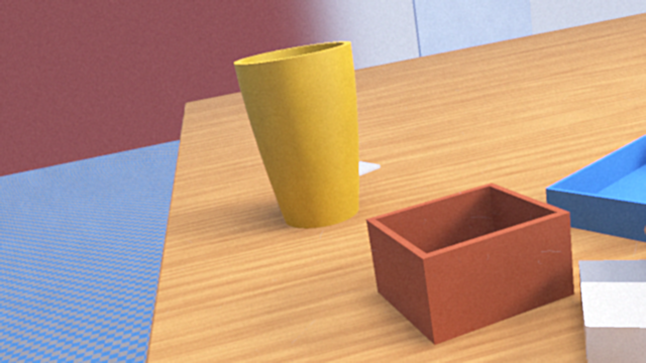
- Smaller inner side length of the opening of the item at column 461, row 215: 0.051 metres
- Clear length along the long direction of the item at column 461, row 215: 0.063 metres
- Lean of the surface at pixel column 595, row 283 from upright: 90°
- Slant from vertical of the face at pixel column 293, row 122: 5°
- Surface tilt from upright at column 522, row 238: 0°
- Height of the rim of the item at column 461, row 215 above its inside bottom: 0.036 metres
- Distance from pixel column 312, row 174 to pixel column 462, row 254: 0.158 metres
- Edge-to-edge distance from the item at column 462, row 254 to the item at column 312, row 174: 0.097 metres
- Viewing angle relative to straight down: 74°
